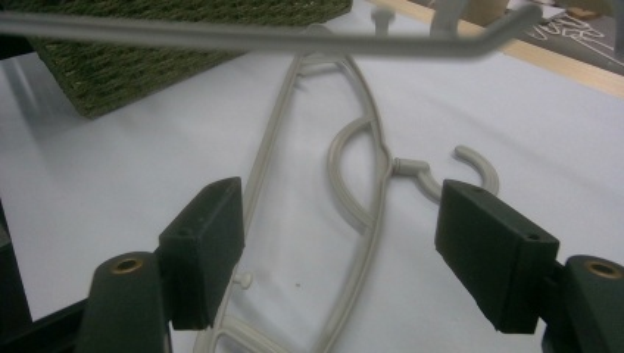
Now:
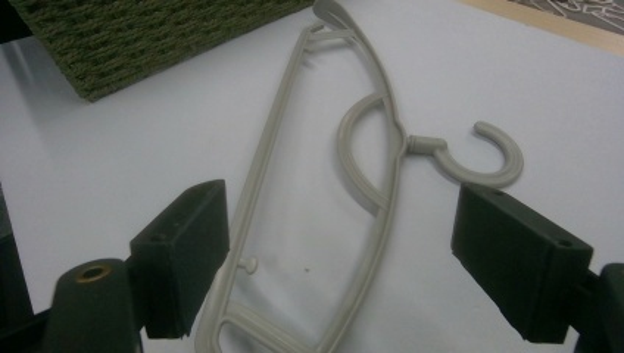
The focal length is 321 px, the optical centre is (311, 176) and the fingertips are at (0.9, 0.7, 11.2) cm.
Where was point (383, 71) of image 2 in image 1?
[371, 96]
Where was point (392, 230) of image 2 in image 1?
[378, 248]
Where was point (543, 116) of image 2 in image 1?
[518, 141]
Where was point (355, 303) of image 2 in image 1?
[343, 315]
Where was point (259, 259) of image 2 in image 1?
[253, 275]
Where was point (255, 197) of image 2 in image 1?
[249, 215]
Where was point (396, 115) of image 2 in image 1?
[383, 138]
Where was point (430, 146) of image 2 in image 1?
[414, 168]
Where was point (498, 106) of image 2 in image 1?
[477, 131]
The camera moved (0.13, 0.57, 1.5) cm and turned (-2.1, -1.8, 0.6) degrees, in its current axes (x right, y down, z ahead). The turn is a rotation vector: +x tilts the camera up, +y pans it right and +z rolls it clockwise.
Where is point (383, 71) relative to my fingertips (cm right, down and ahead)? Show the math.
Same point in image 1: (371, 96)
Lens distortion: small
Corrected for the turn = (371, 96) rotated by (2.1, 1.8, -0.6) degrees = (381, 82)
Parallax in y = 82 - 71 = 11 px
Pixels from centre = 82 - 176 = -94 px
Depth = (focal length × move down - pixels from centre × move ahead) / parallax = (321 × 0.57 - (-94) × 1.5) / 11 = (182.97 - (-141)) / 11 = 323.97 / 11 = 29.5 cm
Right of the camera = (x - centre x) × depth / focal length = (383 - 311) × 29.5 / 321 = 6.6 cm
Down from the camera = (y - centre y) × depth / focal length = (71 - 176) × 29.5 / 321 = -9.6 cm
From the fingertips = (right, down, depth) - fingertips = (6.6, -9.6, 29.5) - (0.9, 0.7, 11.2) = (5.7, -10.3, 18.3) cm
Between the fingers? no
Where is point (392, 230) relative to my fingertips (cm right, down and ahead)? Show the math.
Same point in image 1: (378, 248)
Lens distortion: small
Corrected for the turn = (378, 248) rotated by (2.1, 1.8, -0.6) degrees = (389, 235)
Parallax in y = 235 - 230 = 5 px, too small to triangulate
Estimated depth ≈ 20.2 cm
Right of the camera = (x - centre x) × depth / focal length = (392 - 311) × 20.2 / 321 = 5.1 cm
Down from the camera = (y - centre y) × depth / focal length = (230 - 176) × 20.2 / 321 = 3.4 cm
From the fingertips = (right, down, depth) - fingertips = (5.1, 3.4, 20.2) - (0.9, 0.7, 11.2) = (4.2, 2.7, 9.0) cm
Between the fingers? no
